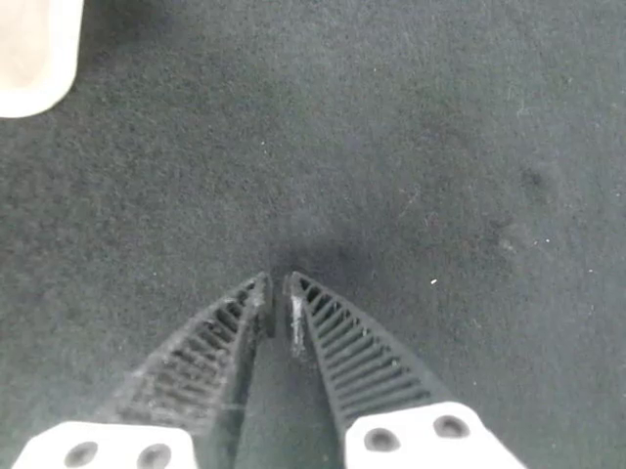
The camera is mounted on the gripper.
In camera coordinates, the spot at (x=90, y=53) has a depth of 150 millimetres.
Along the camera's viewing axis, the spot at (x=104, y=83) is 149 millimetres out.
The Euclidean distance from the spot at (x=104, y=83) to the spot at (x=273, y=123) measures 58 millimetres.
The photo places the spot at (x=273, y=123) at a depth of 160 millimetres.
How much farther the spot at (x=532, y=161) is than the spot at (x=67, y=36) from the camera: 37 millimetres.
When the spot at (x=76, y=238) and the spot at (x=451, y=229) are compared by distance to the camera, the closer is the spot at (x=76, y=238).
